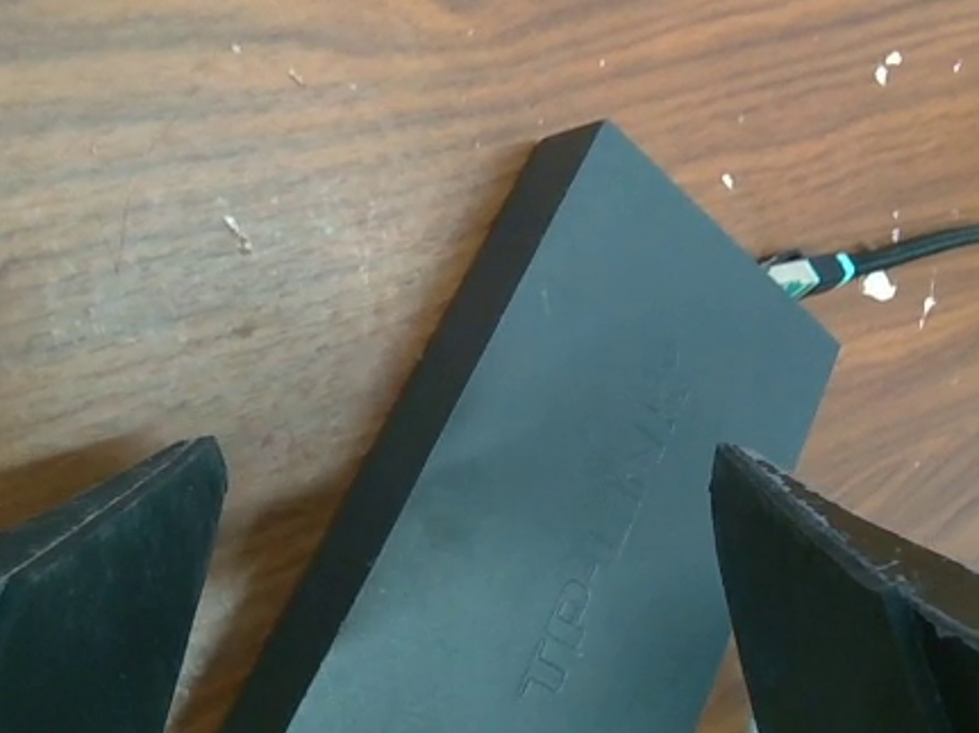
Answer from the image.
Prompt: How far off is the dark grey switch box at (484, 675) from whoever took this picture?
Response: 17.9 centimeters.

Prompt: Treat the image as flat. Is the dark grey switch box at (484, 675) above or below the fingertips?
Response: Below.

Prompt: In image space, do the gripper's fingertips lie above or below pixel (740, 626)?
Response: Above.

